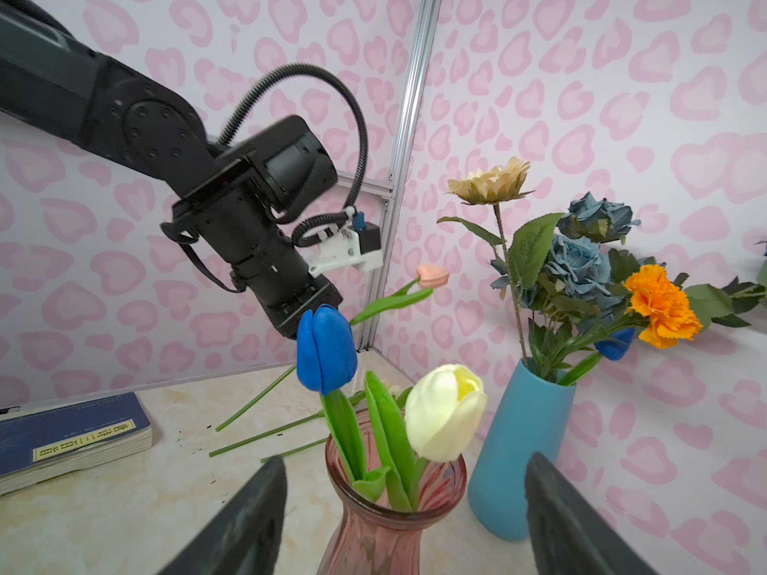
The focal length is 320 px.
To centre the blue vase in a zoomed-in view, which direction should the view window pan, right or left? right
Relative to the blue vase, which way, left or right in the camera view, is the gripper's sideways misalignment? left
